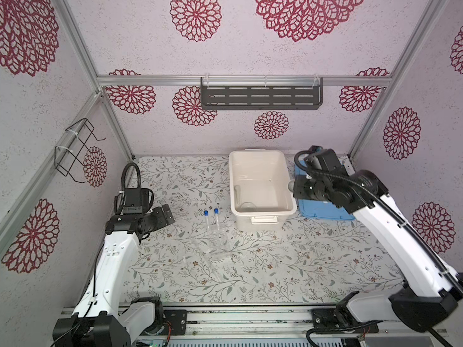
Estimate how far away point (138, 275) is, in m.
0.852
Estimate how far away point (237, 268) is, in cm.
87.1
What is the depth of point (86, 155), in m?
0.916
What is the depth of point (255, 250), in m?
0.915
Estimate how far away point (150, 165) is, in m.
1.206
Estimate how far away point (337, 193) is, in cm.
46.5
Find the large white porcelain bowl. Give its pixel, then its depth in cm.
(248, 206), 102.1 cm
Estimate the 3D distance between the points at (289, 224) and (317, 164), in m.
0.525
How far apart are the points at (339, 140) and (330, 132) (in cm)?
8.0
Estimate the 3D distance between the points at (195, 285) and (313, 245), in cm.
47.6
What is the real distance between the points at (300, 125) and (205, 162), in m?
0.511
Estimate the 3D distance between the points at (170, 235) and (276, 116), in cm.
71.7
